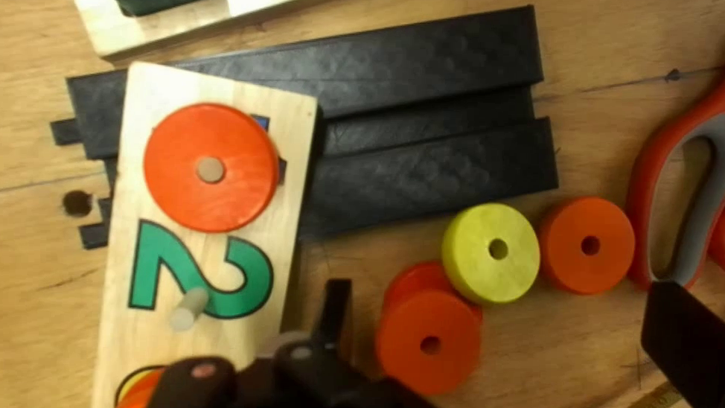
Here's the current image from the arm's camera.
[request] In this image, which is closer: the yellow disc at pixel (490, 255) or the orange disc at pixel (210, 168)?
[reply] The orange disc is nearer the lens.
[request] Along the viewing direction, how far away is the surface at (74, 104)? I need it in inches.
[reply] Estimated at 6.9 in.
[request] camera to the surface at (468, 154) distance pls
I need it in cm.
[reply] 18.7 cm, roughly.
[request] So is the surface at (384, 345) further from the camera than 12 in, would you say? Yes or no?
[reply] No
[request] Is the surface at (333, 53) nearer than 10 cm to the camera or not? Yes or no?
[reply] No
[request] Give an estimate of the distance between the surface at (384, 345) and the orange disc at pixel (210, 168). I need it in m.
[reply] I get 0.079 m.
